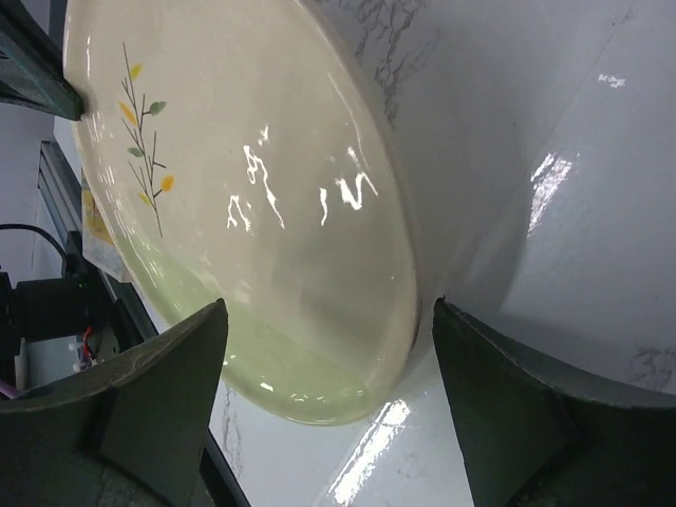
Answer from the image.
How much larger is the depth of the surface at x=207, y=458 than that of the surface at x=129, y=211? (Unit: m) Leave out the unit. 0.072
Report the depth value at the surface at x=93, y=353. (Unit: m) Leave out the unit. 0.437
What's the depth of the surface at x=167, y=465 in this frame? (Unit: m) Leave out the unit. 0.095
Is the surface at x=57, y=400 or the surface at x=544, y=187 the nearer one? surface at x=57, y=400
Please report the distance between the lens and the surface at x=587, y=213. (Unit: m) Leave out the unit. 0.118
